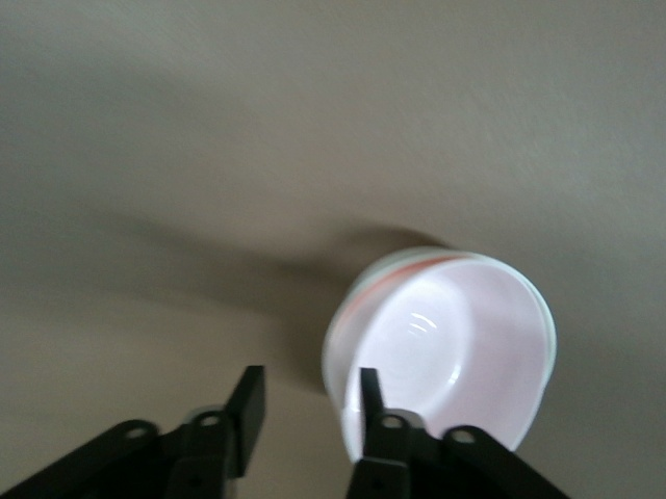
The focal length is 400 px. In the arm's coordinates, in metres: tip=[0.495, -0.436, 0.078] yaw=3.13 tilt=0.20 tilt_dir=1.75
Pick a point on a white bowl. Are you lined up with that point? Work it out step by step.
White bowl: at (454, 327)
Spot straight below the gripper: (313, 321)
Error right in the image ≈ 0.080 m
Error up in the image ≈ 0.001 m
Image right, in the arm's axes = (cos(yaw), sin(yaw)) = (cos(3.13), sin(3.13)) = (-1.000, 0.012)
Image up, in the arm's axes = (-sin(yaw), cos(yaw)) = (-0.012, -1.000)
Move = error right * image right + error up * image up = 0.080 * (-1.000, 0.012) + 0.001 * (-0.012, -1.000) = (-0.080, 0.000) m
Goal = tip + move = (0.495, -0.436) + (-0.080, 0.000) = (0.415, -0.436) m
Length of the move = sqrt((-0.080)^2 + 0.000^2) = 0.080 m
Lined up (within 0.02 m)? 0.080 >= 0.02, so no
